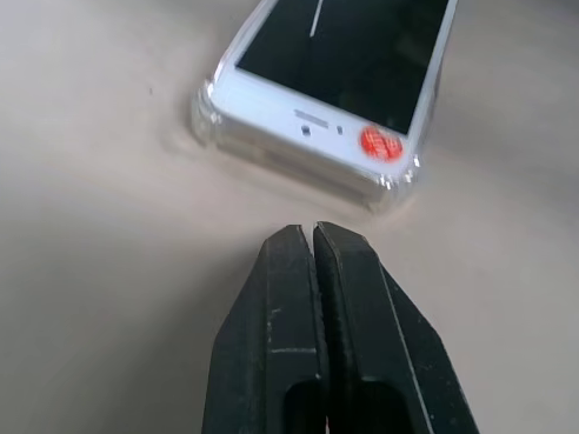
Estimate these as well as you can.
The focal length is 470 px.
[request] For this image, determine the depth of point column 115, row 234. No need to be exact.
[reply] about 10 cm
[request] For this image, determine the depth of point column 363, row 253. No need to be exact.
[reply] about 8 cm
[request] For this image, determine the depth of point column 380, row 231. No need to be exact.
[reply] about 12 cm
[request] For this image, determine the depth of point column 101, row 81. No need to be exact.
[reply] about 12 cm
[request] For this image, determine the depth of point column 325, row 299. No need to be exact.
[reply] about 7 cm
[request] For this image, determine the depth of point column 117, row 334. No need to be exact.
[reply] about 9 cm
